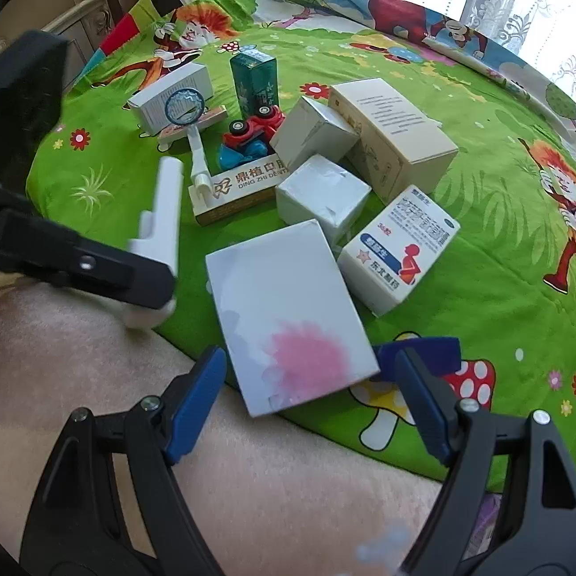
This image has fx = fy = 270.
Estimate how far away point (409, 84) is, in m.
0.259
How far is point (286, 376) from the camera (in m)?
0.119
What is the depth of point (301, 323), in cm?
12.8
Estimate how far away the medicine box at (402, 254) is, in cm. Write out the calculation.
Actual size ≈ 4.1 cm
Opposite edges: (370, 222), (424, 276)
Apparent size = √((424 − 370)² + (276 − 222)²) = 76 px
Distance from the camera = focal length × actual size / apparent size = 270 × 4.1 / 76 = 14.6 cm
